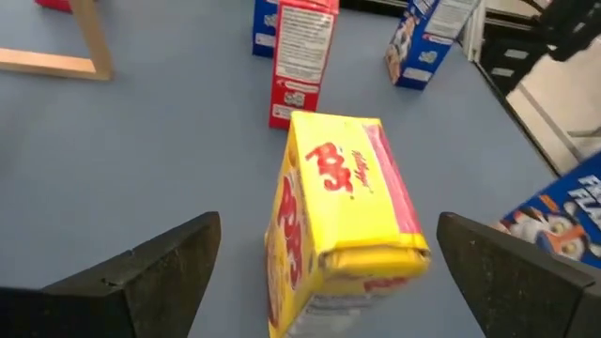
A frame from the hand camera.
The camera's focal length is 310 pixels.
[INFO] the point at (139, 323) camera distance: 6.3 centimetres
[INFO] lens-to-point at (352, 230) distance: 9.6 centimetres
[INFO] camera-to-point at (404, 147) distance: 31.4 centimetres
[INFO] the point at (128, 134) distance from lens: 25.3 centimetres
[INFO] depth reading for the point at (320, 37): 21.7 centimetres
[INFO] the point at (290, 180) vs the point at (149, 126) closest: The point at (290, 180)
[INFO] distance between the point at (352, 230) and the point at (149, 126): 23.2 centimetres
[INFO] the point at (404, 147)–the point at (320, 37) distance: 15.1 centimetres
